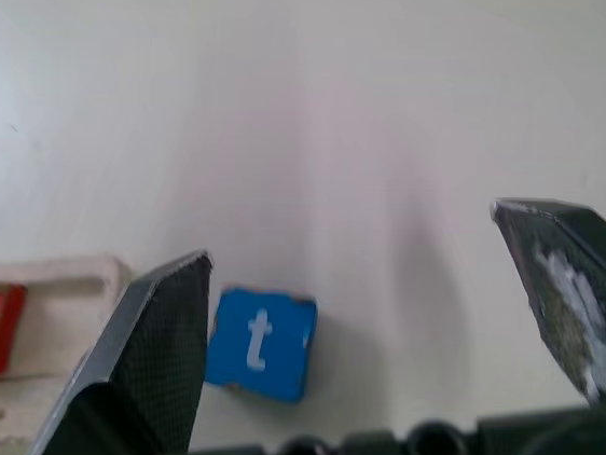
Assess if point x=139, y=313 is at a larger distance from the camera than the loose blue tile at x=260, y=342. Reply YES or NO. -> NO
Need the farther of point x=379, y=345 and point x=562, y=260 from the camera. -> point x=379, y=345
Hey, which is nearer the camera, point x=386, y=192 or point x=592, y=290? -> point x=592, y=290
What's the depth to point x=178, y=233 (cm)? -> roughly 15.0 centimeters
i need the depth for point x=319, y=164
Measure in cm. -> roughly 16.5 centimeters
